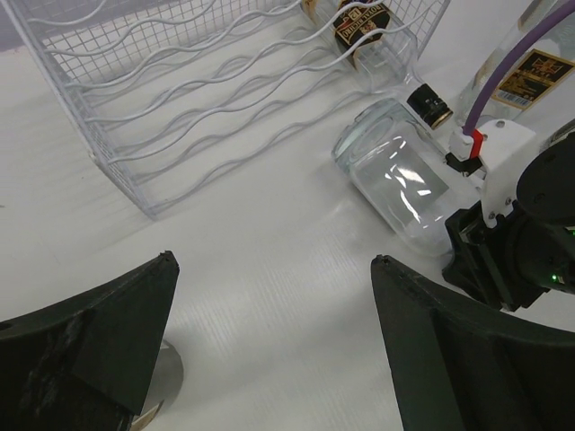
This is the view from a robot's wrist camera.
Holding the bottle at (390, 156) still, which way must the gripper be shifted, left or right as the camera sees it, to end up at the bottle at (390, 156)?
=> Right
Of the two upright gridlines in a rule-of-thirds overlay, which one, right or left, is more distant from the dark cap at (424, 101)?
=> Left
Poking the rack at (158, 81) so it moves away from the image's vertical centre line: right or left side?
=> Right
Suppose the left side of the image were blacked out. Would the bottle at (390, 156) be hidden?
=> No
